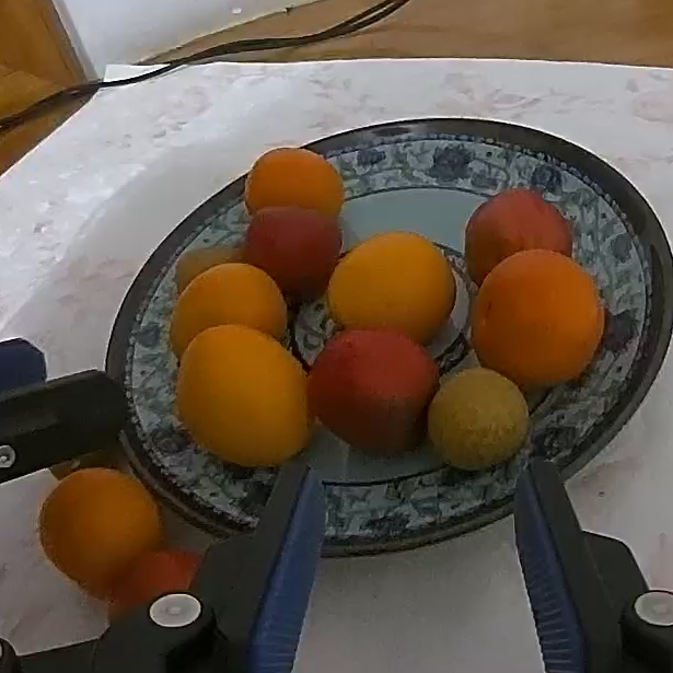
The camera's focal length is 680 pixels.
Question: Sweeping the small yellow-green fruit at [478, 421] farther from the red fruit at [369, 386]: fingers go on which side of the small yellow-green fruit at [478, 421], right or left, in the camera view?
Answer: left

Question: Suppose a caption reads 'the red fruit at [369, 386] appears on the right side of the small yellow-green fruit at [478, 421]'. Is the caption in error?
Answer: yes

